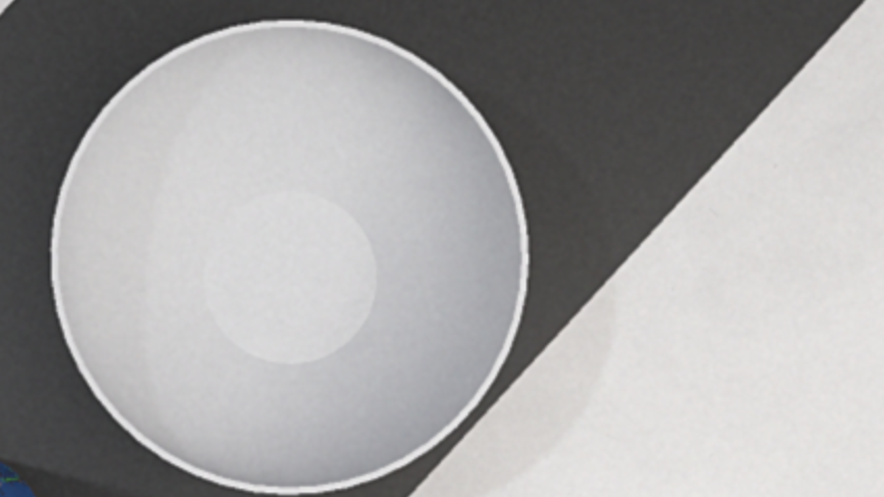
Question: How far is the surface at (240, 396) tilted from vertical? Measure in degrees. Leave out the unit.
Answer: 48

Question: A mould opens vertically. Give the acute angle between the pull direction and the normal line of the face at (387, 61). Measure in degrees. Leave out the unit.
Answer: 78

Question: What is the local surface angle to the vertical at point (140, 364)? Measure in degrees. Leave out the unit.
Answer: 37

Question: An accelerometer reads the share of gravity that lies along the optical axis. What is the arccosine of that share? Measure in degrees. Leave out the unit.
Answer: 10

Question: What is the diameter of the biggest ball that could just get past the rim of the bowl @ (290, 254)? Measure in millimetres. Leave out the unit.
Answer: 148

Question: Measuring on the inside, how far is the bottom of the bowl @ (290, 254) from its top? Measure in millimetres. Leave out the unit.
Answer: 61

